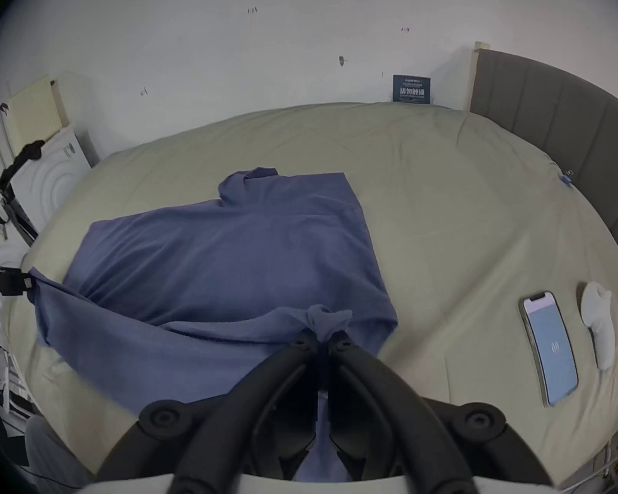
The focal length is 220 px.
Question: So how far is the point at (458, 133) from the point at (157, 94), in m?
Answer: about 1.278 metres

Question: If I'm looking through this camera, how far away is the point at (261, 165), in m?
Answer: about 0.433 metres

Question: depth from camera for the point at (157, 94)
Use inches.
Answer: about 29.3 inches

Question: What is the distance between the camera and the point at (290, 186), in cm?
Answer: about 33.7 centimetres

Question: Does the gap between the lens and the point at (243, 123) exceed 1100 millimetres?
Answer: nope

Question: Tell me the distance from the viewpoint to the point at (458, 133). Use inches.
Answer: about 18.1 inches

